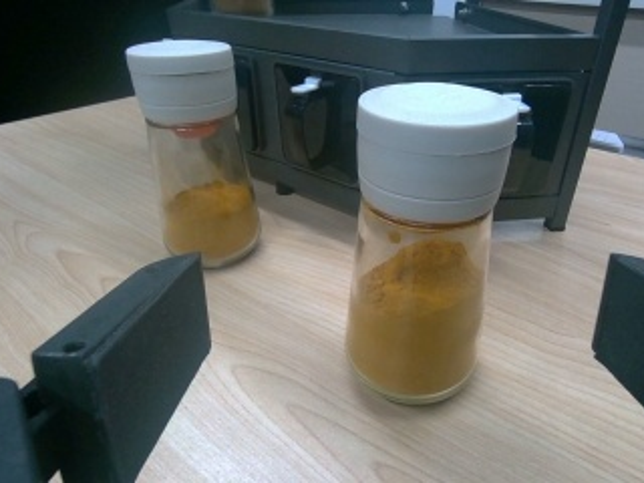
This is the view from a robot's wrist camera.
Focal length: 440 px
Input: Work out how far the rack at (399,61) is from the camera's viewpoint.
a) 0.424m b) 0.299m
Output: b
Input: How far away does the spot at pixel (170,65) sit from the point where this was shot?
a) 0.123m b) 0.262m c) 0.179m d) 0.384m
Output: b
Input: I wonder if the spot at pixel (642,135) is further away from the camera than the spot at pixel (65,135).
a) Yes b) No
Output: a
Input: What distance is the spot at pixel (441,242) from the camera at?
a) 0.182m b) 0.373m
Output: a
Input: What distance separates the spot at pixel (170,65) from the rack at (399,61)?
a) 0.078m b) 0.148m c) 0.281m
Output: b
